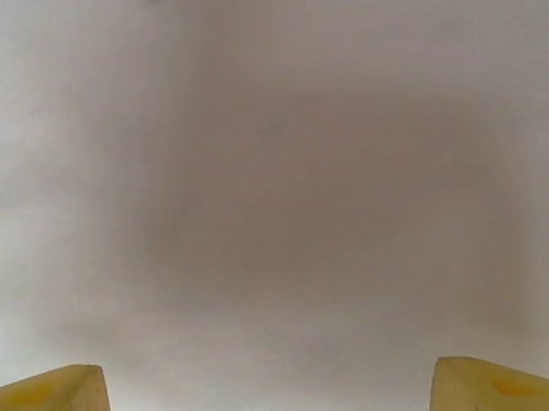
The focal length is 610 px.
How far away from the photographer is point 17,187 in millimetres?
127

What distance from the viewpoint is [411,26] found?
109 mm

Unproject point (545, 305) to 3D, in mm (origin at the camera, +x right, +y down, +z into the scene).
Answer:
(48, 18, 109)

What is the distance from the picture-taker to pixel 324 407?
11.9 cm

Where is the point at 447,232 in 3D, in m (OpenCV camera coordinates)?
(0.031, 0.005, 0.111)

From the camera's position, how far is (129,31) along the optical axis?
119mm

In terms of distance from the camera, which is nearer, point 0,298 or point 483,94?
point 483,94

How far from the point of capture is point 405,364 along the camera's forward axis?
11.5cm

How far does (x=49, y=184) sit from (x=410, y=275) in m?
0.075

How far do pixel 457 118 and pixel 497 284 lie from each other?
0.031 m

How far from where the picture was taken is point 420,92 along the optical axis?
11.0 cm

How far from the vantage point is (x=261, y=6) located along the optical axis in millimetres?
114

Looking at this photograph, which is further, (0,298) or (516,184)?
(0,298)

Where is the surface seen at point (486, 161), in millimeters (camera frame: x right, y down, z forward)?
(38, -8, 109)

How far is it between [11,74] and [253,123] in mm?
54

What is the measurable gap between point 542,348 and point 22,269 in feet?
0.341

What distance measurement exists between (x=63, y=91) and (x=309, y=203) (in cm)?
5.6

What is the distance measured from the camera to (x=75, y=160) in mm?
124

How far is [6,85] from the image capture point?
4.93 inches

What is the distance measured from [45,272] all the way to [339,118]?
69 millimetres
